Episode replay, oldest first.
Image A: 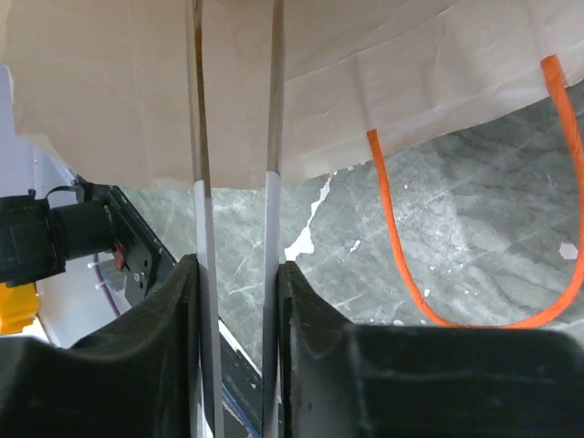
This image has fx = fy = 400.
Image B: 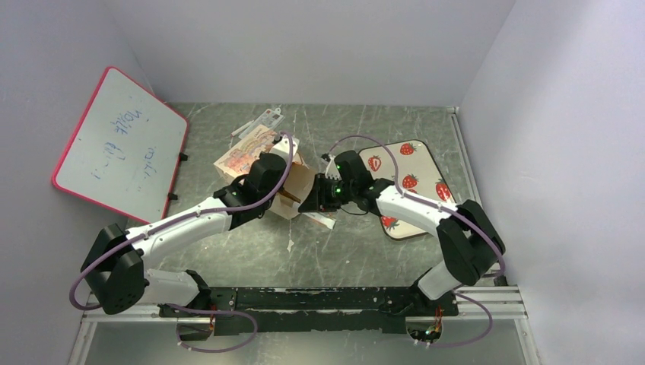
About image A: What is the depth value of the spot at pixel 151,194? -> approximately 0.401 metres
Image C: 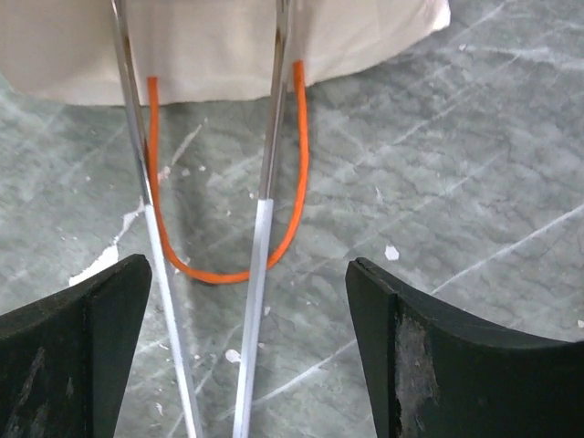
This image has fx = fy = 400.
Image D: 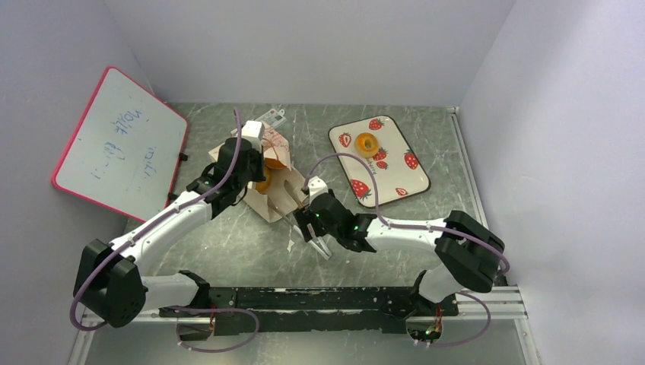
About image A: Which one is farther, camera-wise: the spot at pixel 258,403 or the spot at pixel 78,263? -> the spot at pixel 78,263
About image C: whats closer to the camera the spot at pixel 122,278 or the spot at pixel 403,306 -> the spot at pixel 403,306
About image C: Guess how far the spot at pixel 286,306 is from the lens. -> approximately 0.200 metres
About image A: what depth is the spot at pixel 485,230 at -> approximately 0.193 metres
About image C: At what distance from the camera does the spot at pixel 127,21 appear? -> approximately 0.195 metres
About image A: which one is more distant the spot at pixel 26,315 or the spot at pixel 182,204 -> the spot at pixel 26,315
